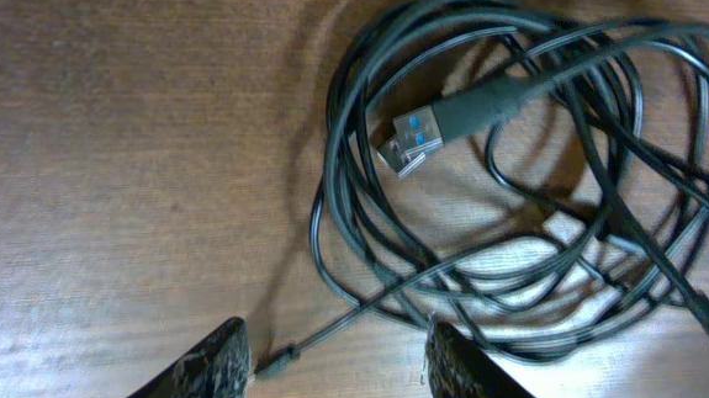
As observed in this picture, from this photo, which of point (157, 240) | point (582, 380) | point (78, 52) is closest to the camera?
point (78, 52)

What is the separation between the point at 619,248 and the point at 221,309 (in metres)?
0.16

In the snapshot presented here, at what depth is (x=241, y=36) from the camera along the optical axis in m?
0.13

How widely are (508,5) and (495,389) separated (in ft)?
0.38

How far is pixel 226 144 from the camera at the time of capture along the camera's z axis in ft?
0.45

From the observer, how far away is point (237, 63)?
12.8 centimetres

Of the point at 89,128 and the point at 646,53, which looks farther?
the point at 646,53

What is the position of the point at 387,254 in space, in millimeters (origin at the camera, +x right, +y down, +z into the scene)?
(13, 22, 158)

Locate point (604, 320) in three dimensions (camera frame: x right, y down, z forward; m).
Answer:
(0.114, 0.056, 0.183)

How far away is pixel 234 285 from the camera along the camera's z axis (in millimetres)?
152

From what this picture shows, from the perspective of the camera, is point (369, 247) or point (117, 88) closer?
point (117, 88)

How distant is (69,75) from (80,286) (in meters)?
0.07

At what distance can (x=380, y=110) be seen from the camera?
0.458ft

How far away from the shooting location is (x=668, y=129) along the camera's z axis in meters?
0.16

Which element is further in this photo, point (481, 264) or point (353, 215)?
point (481, 264)

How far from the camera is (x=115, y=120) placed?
0.419ft

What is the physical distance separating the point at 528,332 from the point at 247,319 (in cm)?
12.4

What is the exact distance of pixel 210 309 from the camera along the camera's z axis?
153 mm

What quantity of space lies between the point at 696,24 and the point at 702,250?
0.344ft

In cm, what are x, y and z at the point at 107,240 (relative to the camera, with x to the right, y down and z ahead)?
(-8.7, 1.5, 13.9)

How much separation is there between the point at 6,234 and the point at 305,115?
0.11 meters

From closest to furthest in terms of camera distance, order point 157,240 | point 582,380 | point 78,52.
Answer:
point 78,52 → point 157,240 → point 582,380

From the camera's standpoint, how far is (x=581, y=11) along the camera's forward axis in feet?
0.46
